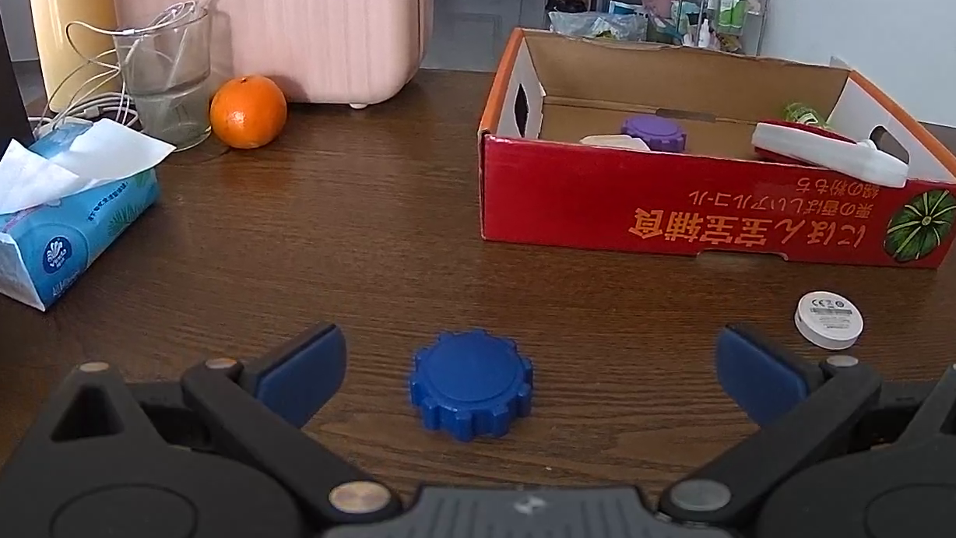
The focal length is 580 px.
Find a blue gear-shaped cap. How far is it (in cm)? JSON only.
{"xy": [468, 381], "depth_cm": 23.4}
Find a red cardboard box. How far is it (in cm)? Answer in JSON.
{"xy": [546, 188], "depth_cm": 32.3}
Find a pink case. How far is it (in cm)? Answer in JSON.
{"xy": [325, 8], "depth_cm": 44.3}
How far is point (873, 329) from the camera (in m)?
0.289
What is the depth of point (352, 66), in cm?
46.9
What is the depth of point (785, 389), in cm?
10.0
